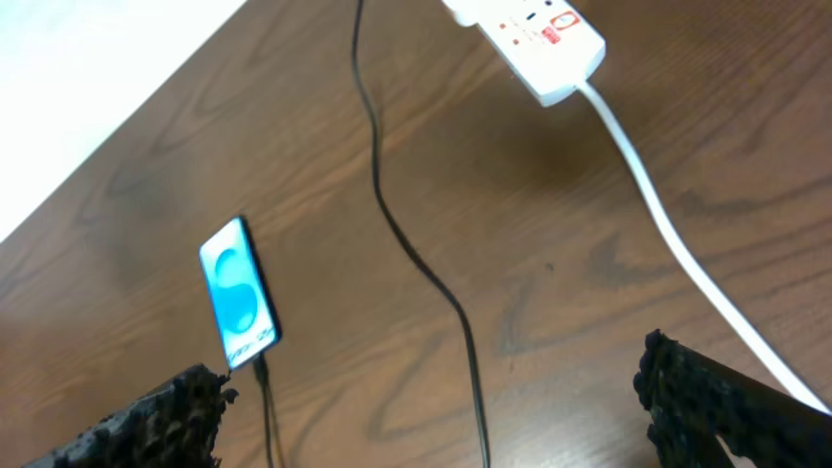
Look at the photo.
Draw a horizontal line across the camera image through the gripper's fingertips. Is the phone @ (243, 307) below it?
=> no
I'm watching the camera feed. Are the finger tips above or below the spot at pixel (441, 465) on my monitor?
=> above
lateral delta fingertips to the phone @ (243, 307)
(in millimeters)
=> 181 mm to the left
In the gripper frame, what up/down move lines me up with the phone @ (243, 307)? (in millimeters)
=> 188 mm down
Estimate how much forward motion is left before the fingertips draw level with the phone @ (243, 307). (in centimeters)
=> 30.1 cm
